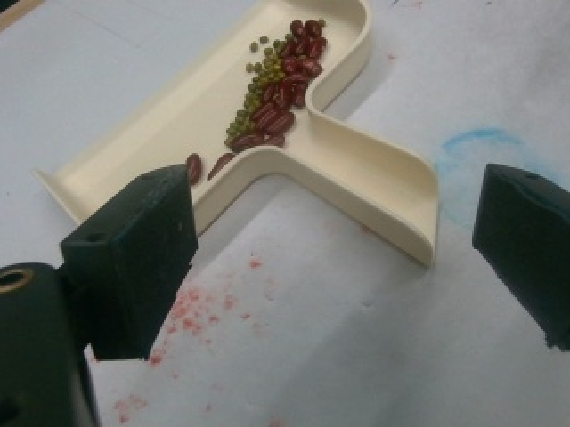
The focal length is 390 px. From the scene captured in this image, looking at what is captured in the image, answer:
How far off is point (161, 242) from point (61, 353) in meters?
0.04

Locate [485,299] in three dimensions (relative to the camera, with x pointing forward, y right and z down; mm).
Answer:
(125, 67, 29)

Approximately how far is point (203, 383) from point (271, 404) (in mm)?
27

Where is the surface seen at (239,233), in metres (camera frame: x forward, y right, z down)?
(0.168, -0.019, 0.009)

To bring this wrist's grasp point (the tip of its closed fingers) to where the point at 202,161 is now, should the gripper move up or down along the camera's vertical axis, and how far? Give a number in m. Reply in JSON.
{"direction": "up", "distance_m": 0.022}

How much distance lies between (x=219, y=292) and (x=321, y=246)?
0.146 ft

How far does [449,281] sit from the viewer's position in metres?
0.13

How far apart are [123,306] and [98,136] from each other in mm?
186

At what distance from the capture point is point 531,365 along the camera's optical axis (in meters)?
0.11

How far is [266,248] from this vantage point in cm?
16.0

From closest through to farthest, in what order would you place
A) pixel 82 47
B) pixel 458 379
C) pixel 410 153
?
pixel 458 379, pixel 410 153, pixel 82 47

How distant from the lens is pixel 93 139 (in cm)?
23.2

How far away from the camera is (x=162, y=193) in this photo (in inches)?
3.55

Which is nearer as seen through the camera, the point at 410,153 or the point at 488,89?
the point at 410,153

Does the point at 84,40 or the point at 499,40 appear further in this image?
the point at 84,40

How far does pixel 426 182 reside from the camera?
0.14m

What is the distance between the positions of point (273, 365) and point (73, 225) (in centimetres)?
12.9

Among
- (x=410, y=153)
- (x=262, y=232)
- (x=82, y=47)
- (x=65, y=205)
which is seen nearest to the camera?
(x=410, y=153)

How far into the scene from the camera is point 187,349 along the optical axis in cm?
14.9

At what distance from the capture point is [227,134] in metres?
0.20

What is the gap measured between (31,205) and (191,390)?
146 mm

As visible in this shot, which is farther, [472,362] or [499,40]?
[499,40]

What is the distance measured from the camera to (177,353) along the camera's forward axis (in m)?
0.15

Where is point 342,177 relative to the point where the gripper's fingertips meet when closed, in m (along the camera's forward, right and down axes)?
(0.059, 0.012, -0.011)

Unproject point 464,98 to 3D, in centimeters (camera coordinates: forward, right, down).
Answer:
(16.8, 8.1, -5.2)

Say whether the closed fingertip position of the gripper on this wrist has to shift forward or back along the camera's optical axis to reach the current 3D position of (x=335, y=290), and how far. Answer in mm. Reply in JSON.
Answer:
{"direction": "forward", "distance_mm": 35}

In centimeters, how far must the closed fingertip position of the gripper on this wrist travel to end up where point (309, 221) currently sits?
5.4
